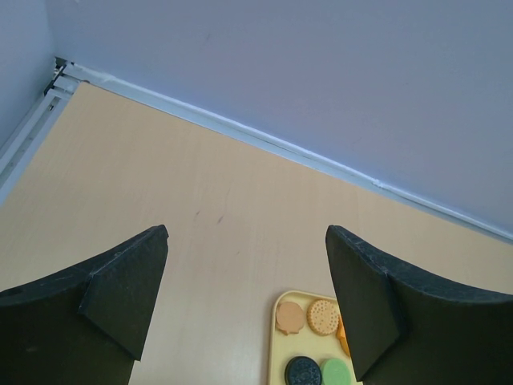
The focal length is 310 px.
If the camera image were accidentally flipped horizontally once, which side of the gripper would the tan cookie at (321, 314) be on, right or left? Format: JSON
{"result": "left"}
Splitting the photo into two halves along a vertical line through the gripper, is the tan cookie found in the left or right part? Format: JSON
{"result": "right"}
